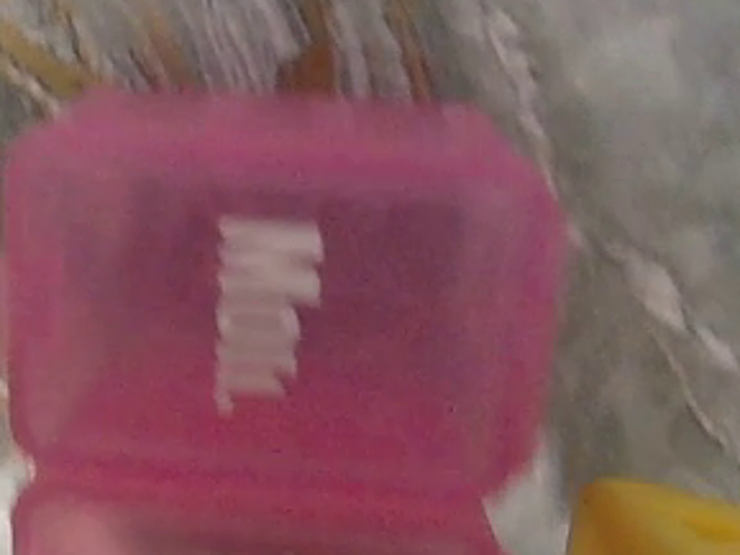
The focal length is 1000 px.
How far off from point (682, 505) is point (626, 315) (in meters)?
0.017

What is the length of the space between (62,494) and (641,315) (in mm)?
55

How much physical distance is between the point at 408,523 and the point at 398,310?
0.057ft

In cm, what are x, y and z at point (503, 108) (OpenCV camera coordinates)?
(1.2, -1.5, 9.0)

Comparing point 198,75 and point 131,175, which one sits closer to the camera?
point 131,175

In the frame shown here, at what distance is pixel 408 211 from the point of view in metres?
0.069

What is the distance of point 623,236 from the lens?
96 mm

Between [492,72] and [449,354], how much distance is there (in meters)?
0.029

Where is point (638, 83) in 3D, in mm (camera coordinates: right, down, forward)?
(23, -17, 90)

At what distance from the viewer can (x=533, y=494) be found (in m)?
0.106

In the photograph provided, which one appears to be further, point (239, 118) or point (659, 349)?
point (659, 349)

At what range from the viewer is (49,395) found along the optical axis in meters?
0.074

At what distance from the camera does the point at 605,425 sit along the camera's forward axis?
104 millimetres

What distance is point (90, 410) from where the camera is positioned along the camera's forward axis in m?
0.074

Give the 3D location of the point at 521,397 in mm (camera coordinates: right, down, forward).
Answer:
(10, 8, 75)

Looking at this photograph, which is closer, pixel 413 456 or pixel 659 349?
pixel 413 456

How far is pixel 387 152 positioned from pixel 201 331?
1.8cm

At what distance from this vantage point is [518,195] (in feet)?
0.228

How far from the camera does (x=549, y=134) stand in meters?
0.092

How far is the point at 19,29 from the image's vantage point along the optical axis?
8.5 centimetres

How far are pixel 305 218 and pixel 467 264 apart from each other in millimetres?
11
